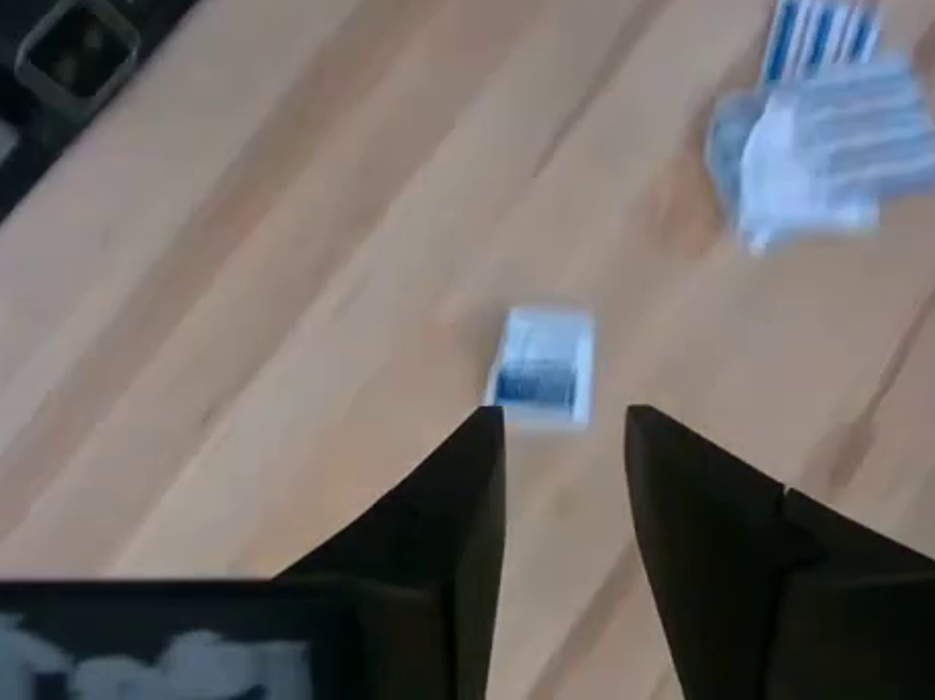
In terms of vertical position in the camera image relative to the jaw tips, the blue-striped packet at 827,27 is further up.
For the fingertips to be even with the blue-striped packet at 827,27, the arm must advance 0.25 metres.
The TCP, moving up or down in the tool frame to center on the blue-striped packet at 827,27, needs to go 0.08 metres up.
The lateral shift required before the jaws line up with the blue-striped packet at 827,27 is 0.14 metres to the right.
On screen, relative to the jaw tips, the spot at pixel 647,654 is lower.
